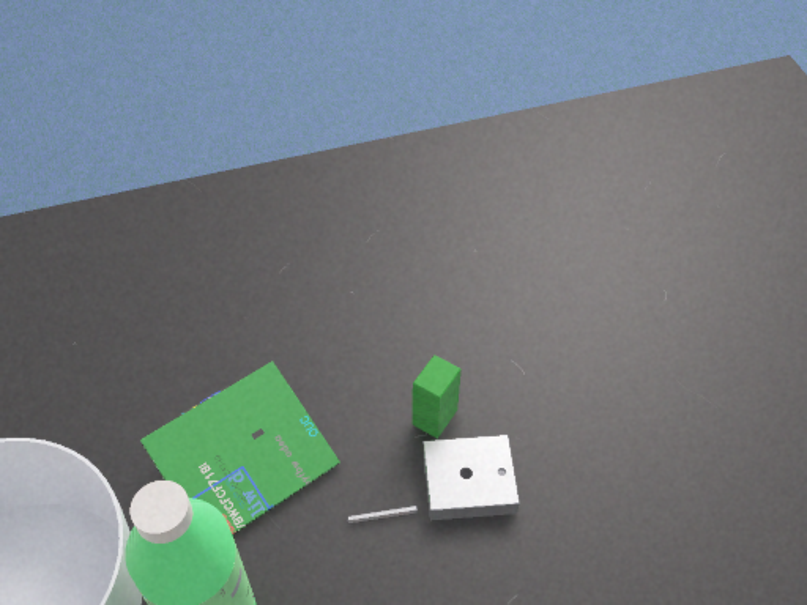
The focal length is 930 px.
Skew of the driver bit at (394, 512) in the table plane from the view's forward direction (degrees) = 80
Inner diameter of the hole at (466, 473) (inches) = 0.4
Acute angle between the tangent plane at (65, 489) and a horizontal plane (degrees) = 84
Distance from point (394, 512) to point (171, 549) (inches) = 8.1
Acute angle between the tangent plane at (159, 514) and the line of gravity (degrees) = 90
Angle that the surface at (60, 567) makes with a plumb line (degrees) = 90
